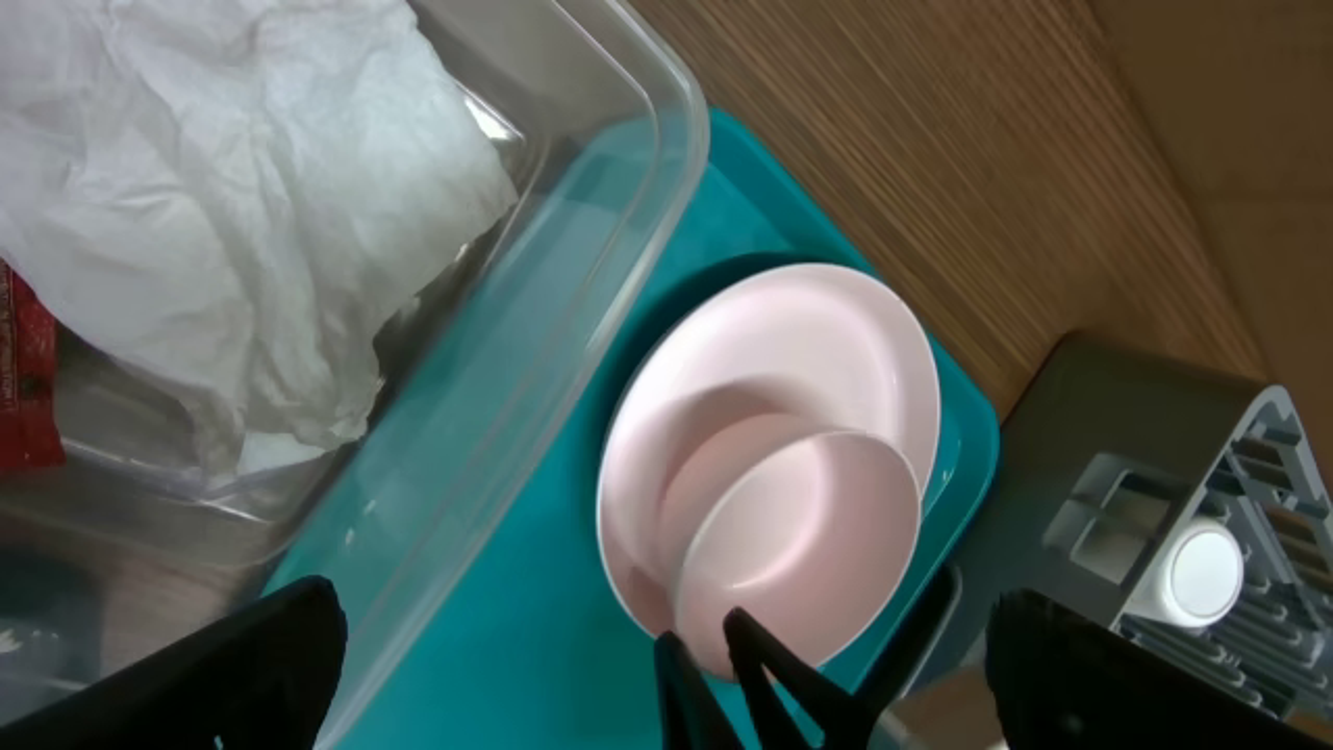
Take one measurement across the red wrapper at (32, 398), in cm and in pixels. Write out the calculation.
Physical size ≈ 4.3 cm
Edges: (32, 292), (32, 467)
Apparent size = 467 - 292 = 175 px
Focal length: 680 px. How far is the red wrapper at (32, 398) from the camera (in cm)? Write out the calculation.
Depth = focal length * physical size / apparent size = 680 * 4.3 / 175 = 16.7 cm
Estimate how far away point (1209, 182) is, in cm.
41.1
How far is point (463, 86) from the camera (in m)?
0.22
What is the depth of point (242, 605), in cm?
23.4
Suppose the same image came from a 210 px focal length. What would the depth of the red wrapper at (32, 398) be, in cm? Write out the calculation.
Depth = focal length * physical size / apparent size = 210 * 4.3 / 175 = 5.2 cm
